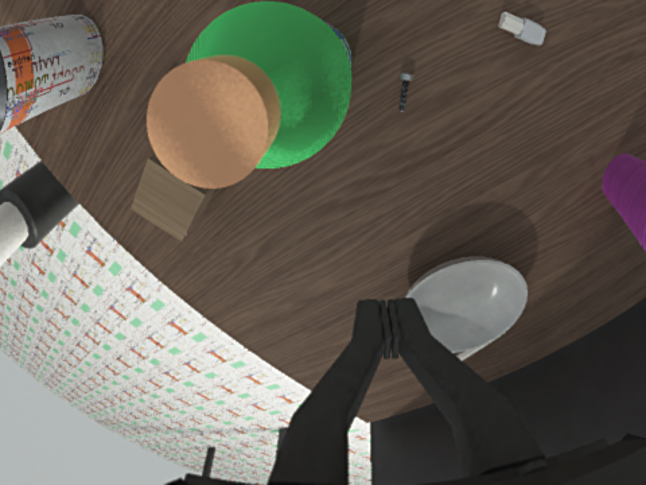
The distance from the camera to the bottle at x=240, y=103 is 2.4 inches.
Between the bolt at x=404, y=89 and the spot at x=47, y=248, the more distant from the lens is the spot at x=47, y=248.
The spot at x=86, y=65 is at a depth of 7.1 inches.
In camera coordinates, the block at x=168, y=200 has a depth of 8.6 inches.
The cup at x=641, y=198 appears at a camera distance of 6.6 inches.
